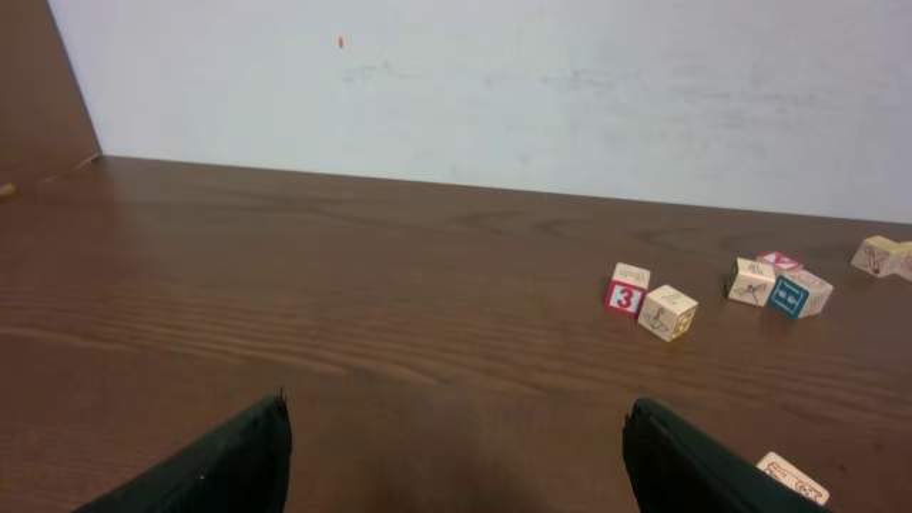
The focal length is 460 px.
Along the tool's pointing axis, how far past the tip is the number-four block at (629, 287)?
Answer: 26.5 centimetres from the fingertips.
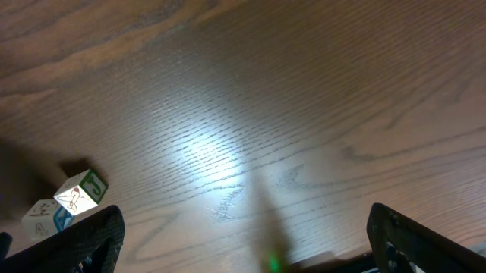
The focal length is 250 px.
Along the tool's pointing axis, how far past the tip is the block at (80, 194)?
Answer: 12.2 centimetres from the fingertips.
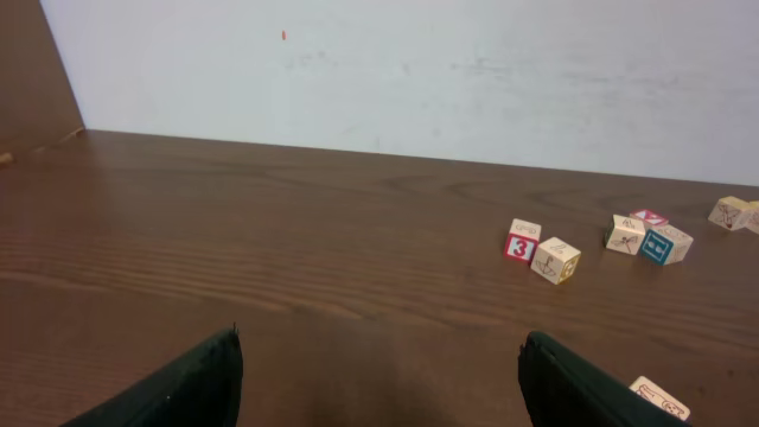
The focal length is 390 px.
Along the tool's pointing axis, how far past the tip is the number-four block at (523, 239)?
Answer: 26.4 centimetres from the fingertips.
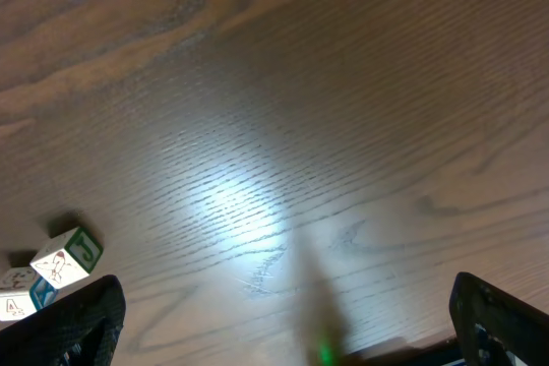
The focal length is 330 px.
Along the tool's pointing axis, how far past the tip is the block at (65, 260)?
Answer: 12.1 centimetres from the fingertips.
